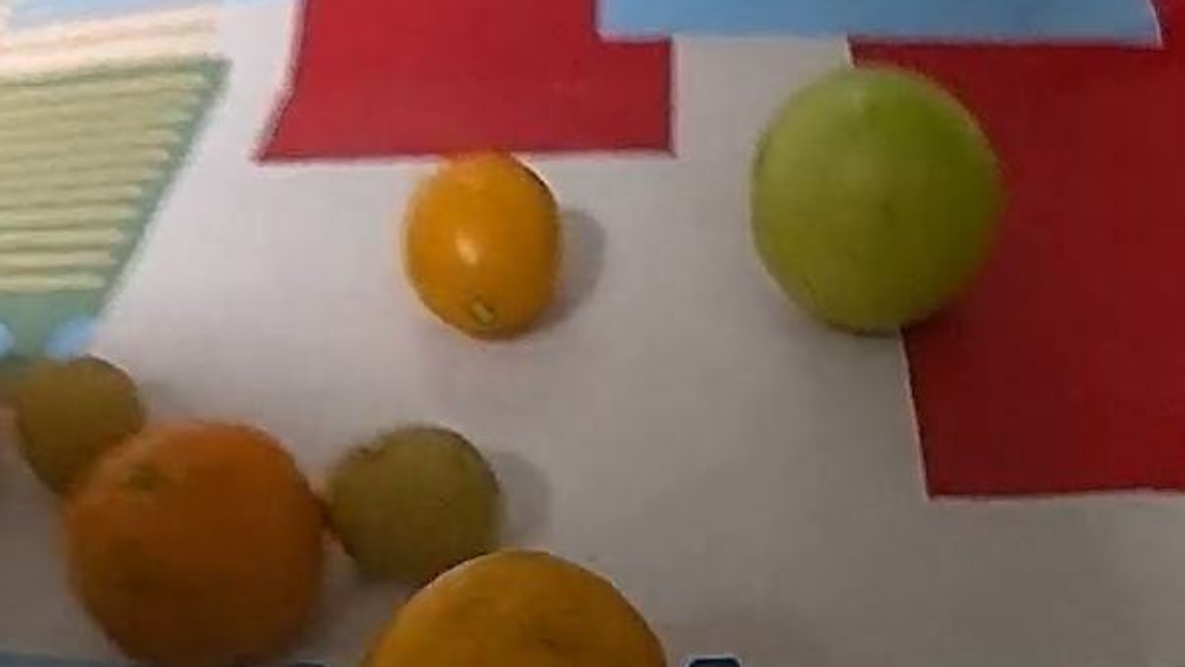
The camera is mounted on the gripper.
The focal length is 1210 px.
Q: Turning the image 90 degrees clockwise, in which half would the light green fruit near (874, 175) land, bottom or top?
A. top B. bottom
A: B
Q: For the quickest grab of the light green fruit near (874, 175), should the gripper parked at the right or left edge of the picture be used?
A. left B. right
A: B
